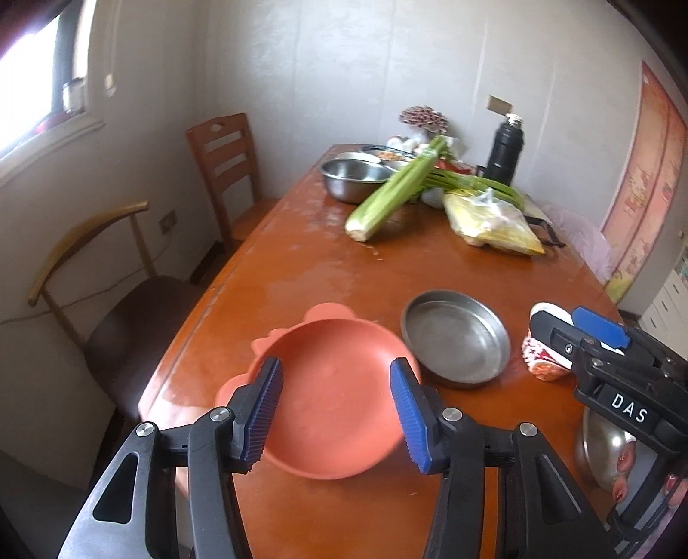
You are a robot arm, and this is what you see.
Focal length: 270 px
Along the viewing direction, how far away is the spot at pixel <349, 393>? Roughly 225 mm.
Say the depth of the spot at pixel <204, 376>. Roughly 234 mm.
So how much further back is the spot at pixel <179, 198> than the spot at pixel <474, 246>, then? Roughly 543 mm.
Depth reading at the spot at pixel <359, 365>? Roughly 246 mm.
